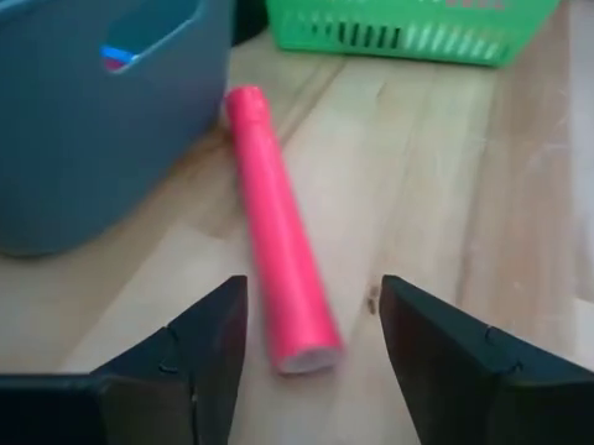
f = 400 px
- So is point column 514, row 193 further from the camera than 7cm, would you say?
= yes
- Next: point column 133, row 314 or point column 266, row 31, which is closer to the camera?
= point column 133, row 314
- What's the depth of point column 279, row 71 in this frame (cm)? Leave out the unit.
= 21.6
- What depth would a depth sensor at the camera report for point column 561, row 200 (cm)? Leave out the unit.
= 16.0
